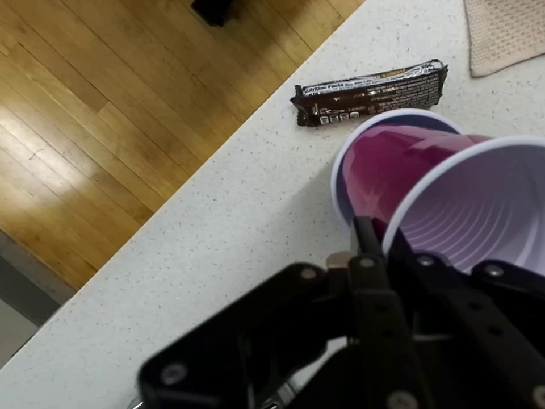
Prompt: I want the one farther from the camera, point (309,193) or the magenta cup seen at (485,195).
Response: Point (309,193).

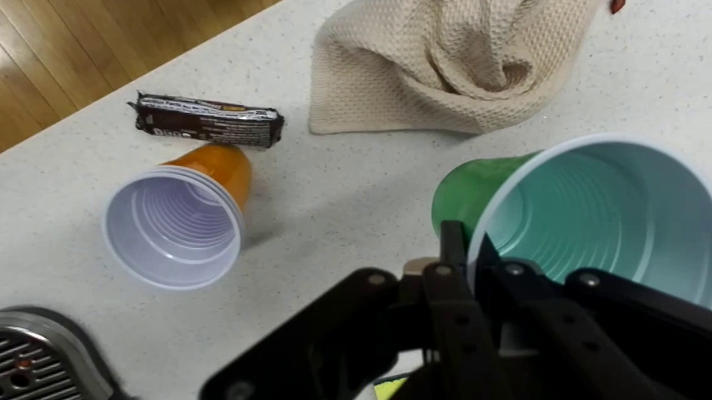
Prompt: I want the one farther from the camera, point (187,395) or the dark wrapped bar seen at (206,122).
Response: Point (187,395).

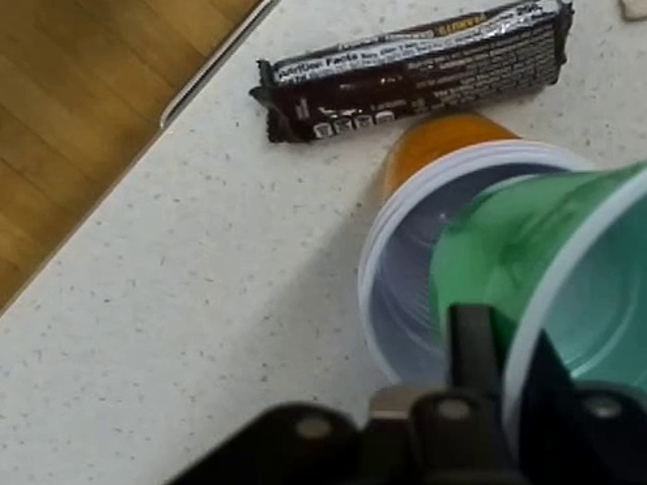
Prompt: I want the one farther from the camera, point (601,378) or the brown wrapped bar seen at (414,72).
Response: The brown wrapped bar seen at (414,72).

